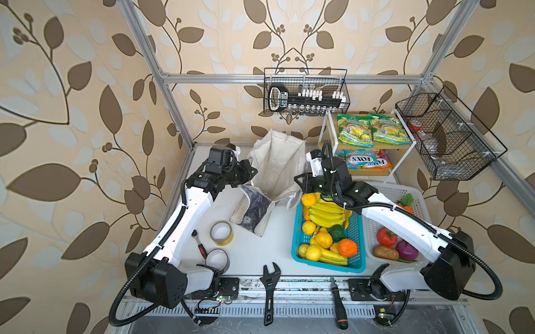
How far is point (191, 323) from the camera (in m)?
0.696
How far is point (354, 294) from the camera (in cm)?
74.1
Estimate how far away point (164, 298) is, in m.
0.402
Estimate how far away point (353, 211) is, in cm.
56.8
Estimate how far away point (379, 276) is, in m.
0.650
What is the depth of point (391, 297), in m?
0.733
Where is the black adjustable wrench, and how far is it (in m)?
(268, 279), 0.768 m
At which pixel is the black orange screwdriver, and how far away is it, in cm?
(342, 315), 68.7 cm
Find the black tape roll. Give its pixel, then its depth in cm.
(221, 272), 79.5 cm
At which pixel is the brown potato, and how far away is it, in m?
(383, 251), 0.787 m
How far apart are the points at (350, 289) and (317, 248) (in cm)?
18.9
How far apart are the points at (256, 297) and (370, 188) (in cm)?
56.0
